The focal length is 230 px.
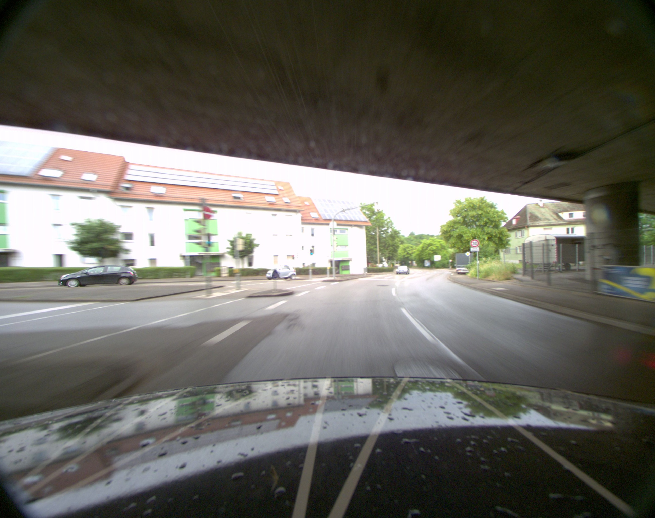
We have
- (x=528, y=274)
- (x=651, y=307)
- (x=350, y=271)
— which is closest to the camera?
(x=651, y=307)

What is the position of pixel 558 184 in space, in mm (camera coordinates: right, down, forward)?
(9240, -2952, 9211)

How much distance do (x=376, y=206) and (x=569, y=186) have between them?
33.9 ft

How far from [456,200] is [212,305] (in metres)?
48.2

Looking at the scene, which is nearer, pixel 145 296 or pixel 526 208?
pixel 145 296

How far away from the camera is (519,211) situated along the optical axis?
44.5 m

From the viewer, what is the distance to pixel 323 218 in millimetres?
37348

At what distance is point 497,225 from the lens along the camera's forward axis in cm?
3921

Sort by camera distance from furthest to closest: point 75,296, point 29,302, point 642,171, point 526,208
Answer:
point 526,208
point 75,296
point 29,302
point 642,171

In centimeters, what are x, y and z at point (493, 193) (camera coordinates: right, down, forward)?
(991, -388, 1374)

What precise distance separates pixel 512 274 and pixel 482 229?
26.5 metres

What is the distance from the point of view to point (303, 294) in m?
11.5

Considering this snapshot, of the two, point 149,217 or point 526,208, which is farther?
point 526,208

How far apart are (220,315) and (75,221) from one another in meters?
25.9

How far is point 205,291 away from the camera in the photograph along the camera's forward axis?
41.3 feet

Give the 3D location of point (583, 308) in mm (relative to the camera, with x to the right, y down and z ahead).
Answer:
(7580, 1473, 6769)

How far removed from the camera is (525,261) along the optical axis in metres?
14.6

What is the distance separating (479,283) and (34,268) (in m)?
33.1

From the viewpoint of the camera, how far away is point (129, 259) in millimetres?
23884

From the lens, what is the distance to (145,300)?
933cm

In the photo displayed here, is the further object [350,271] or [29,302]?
[350,271]

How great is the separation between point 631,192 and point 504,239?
111ft

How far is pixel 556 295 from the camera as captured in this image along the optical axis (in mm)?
9066
